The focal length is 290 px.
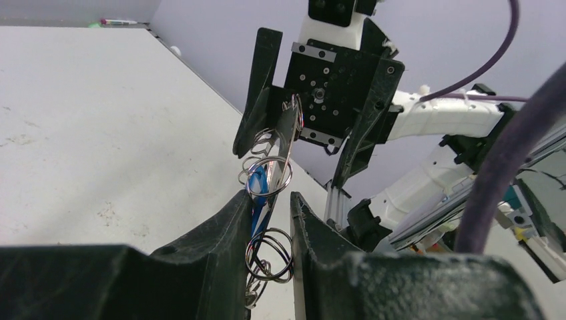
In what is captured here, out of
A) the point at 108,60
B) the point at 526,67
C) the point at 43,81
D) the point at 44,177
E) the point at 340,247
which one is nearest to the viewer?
the point at 340,247

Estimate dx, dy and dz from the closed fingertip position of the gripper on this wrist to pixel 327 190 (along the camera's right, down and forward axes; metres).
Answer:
(0.149, 0.067, 0.756)

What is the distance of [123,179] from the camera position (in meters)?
0.430

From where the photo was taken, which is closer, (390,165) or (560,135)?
(560,135)

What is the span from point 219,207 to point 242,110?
0.452 m

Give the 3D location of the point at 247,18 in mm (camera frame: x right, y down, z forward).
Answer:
(-94, -402, 794)

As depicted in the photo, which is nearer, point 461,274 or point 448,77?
point 461,274

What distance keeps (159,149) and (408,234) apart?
2.512 ft

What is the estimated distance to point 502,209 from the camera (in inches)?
34.07

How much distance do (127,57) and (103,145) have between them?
29.9 centimetres

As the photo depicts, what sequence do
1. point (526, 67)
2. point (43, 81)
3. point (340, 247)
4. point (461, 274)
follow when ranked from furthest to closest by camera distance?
1. point (526, 67)
2. point (43, 81)
3. point (340, 247)
4. point (461, 274)

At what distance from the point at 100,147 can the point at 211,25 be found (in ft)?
1.772

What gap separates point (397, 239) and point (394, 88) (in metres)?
0.786

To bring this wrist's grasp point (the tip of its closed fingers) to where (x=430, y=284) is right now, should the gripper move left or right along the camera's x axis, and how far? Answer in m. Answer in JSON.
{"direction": "right", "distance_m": 0.021}

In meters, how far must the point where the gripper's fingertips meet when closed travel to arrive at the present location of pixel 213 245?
0.072

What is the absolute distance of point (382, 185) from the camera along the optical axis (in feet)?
2.978

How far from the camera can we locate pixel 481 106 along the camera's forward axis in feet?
1.379

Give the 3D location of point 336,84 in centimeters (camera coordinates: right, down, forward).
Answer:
(5.2, -7.5, 27.4)

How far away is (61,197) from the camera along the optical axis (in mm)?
354

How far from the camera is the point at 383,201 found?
592 millimetres

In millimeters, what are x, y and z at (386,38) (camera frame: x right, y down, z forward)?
(116, -139, 318)

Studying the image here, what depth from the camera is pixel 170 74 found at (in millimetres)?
724

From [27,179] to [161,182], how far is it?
6.73 inches

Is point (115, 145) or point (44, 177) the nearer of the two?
point (44, 177)

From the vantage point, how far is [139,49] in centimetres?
70.4

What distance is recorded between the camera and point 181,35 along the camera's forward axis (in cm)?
85.9

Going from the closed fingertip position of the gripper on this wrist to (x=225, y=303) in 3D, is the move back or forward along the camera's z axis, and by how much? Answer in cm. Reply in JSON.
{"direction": "back", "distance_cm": 6.6}
